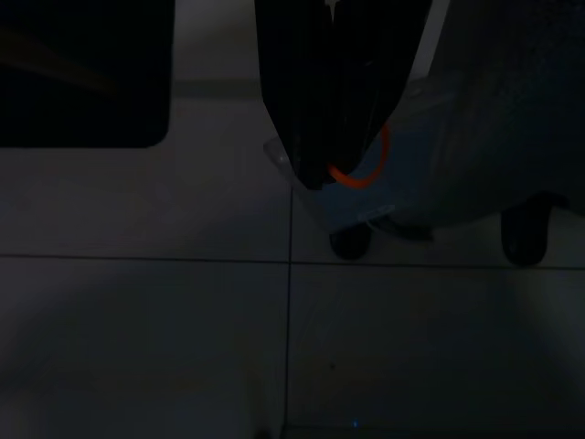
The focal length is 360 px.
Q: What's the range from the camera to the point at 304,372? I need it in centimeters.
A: 58.0
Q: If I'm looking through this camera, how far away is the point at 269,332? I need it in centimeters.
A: 58.7
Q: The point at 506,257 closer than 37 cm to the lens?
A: No.
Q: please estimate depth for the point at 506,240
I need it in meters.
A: 0.590
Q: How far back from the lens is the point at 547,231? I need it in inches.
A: 23.1
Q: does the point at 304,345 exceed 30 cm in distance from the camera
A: Yes.
